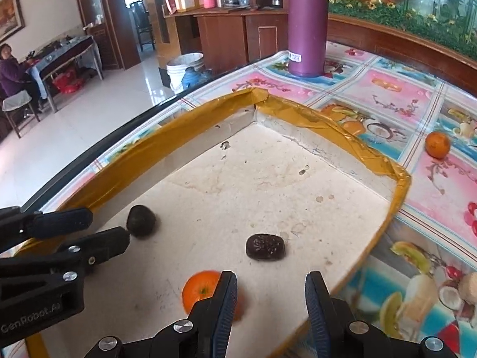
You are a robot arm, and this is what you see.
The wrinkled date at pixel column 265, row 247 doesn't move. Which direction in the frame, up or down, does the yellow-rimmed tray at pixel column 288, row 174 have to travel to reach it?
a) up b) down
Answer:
b) down
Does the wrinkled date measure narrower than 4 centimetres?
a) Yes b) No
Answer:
a) Yes
